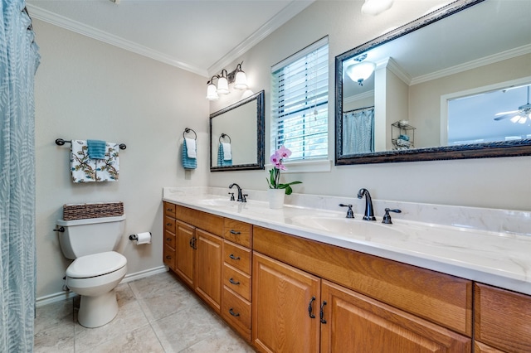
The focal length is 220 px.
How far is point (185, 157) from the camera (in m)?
2.521
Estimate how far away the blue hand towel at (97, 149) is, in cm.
193.6
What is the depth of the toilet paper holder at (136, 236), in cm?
221.7
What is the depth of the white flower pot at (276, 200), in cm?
161.4
